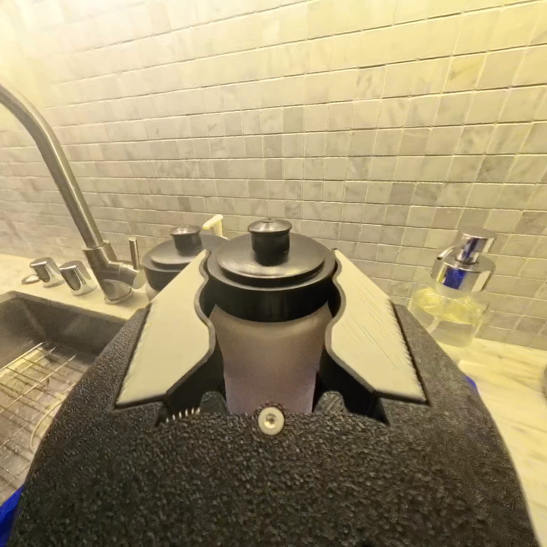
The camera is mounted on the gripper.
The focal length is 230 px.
- Who is nearer to the camera, the point at x=444, y=337 or the point at x=106, y=361?
- That's the point at x=106, y=361.
- which of the point at x=89, y=285 and the point at x=393, y=244 does the camera see from farther away
- I think the point at x=89, y=285.
- Identify whichever of the point at x=480, y=197 and the point at x=391, y=321 lies farther from the camera.
- The point at x=480, y=197 is more distant.
- What is the depth value of the point at x=536, y=429 in cm?
- 24.3 centimetres, roughly.
